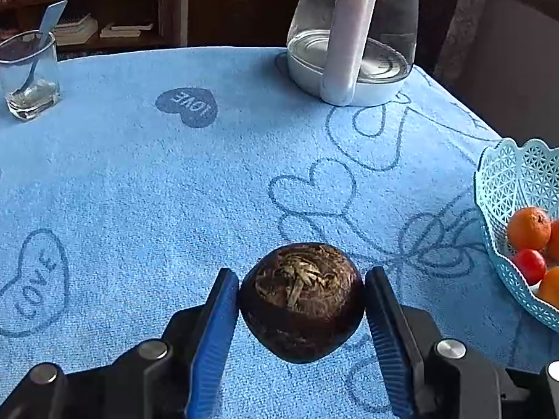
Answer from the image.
Would turning the camera left reduce the error in centring the light blue lattice basket at (513, 178)?
Answer: no
If the photo were flipped horizontally, which side would the light blue lattice basket at (513, 178) be on, right or left?
Answer: left
